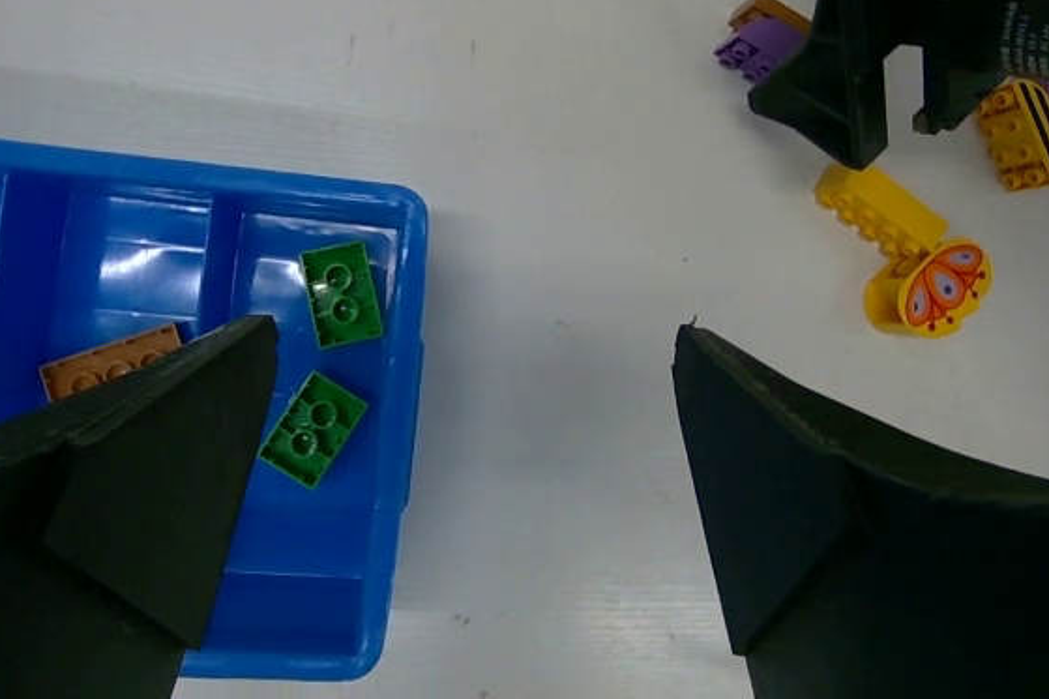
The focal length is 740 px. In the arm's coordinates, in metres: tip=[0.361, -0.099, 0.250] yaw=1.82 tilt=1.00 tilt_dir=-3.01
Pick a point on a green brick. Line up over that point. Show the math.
Green brick: pixel (302, 445)
Going straight down, the gripper lands at: (421, 335)
Gap right in the picture ≈ -0.052 m
Gap up in the picture ≈ -0.054 m
Picture right, in the arm's axes = (cos(yaw), sin(yaw)) = (cos(1.82), sin(1.82)) = (-0.247, 0.969)
Picture up, in the arm's axes = (-sin(yaw), cos(yaw)) = (-0.969, -0.247)
Move = gap right × picture right + gap up × picture up = -0.052 × (-0.247, 0.969) + (-0.054) × (-0.969, -0.247) = (0.065, -0.037) m
New position = tip + move = (0.361, -0.099) + (0.065, -0.037) = (0.426, -0.136) m
Distance to move = √(0.065² + (-0.037)²) = 0.075 m
Lined up to begin with (within 0.02 m)? 0.075 ≥ 0.02, so no
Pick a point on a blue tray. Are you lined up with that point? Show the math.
Blue tray: pixel (44, 253)
Going straight down, the gripper lands at: (421, 335)
Gap right in the picture ≈ -0.171 m
Gap up in the picture ≈ 0.035 m
Picture right, in the arm's axes = (cos(yaw), sin(yaw)) = (cos(1.82), sin(1.82)) = (-0.247, 0.969)
Picture up, in the arm's axes = (-sin(yaw), cos(yaw)) = (-0.969, -0.247)
Move = gap right × picture right + gap up × picture up = -0.171 × (-0.247, 0.969) + 0.035 × (-0.969, -0.247) = (0.008, -0.174) m
New position = tip + move = (0.361, -0.099) + (0.008, -0.174) = (0.369, -0.273) m
Distance to move = √(0.008² + (-0.174)²) = 0.174 m
Lined up (within 0.02 m)? 0.174 ≥ 0.02, so no
